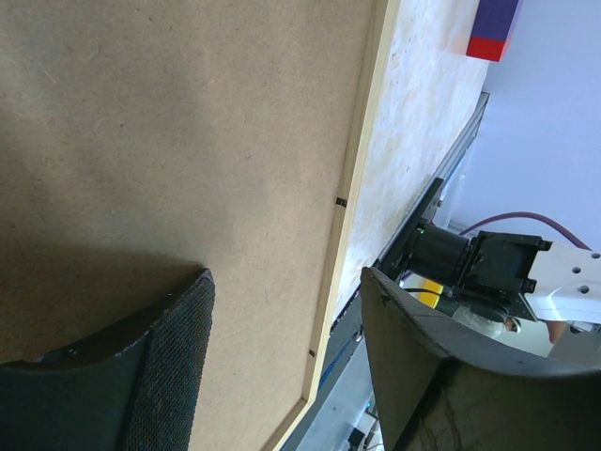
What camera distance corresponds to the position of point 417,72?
295 millimetres

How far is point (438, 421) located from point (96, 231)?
8.7 cm

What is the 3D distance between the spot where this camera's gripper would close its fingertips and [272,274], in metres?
0.05

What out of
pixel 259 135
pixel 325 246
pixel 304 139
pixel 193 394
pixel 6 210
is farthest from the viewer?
pixel 325 246

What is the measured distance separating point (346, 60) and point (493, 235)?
1.099ft

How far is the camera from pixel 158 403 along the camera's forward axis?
83mm

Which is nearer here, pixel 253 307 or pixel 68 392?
pixel 68 392

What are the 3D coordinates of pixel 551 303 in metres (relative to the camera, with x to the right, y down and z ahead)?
(0.235, 0.073, 0.387)

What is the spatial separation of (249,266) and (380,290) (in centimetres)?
7.3

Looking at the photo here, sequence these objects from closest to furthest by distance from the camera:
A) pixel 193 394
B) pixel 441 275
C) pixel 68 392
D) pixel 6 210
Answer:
1. pixel 68 392
2. pixel 6 210
3. pixel 193 394
4. pixel 441 275

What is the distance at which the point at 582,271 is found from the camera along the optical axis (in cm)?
37.5

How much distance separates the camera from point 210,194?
134mm

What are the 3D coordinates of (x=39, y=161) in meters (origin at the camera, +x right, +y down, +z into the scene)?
(-0.054, -0.013, 0.081)

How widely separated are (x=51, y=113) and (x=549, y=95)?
682 mm

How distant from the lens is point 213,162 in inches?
5.10

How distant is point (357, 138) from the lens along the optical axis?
217mm

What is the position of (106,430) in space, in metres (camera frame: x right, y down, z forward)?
(-0.030, 0.031, 0.060)

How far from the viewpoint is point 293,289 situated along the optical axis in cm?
22.9

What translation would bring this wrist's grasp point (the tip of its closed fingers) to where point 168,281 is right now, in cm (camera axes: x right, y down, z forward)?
(-3.8, -0.1, -1.7)

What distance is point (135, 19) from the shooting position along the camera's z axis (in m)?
0.09

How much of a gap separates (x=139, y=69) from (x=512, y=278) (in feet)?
1.34

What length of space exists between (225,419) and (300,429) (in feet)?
0.68

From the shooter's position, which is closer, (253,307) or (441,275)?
(253,307)

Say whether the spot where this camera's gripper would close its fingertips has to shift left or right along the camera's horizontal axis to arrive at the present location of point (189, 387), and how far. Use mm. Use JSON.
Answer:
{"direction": "left", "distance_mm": 25}

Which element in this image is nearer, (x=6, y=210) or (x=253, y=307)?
(x=6, y=210)

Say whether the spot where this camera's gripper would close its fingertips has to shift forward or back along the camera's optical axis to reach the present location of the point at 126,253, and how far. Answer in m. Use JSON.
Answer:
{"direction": "back", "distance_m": 0.038}

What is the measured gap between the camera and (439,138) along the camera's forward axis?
0.46m
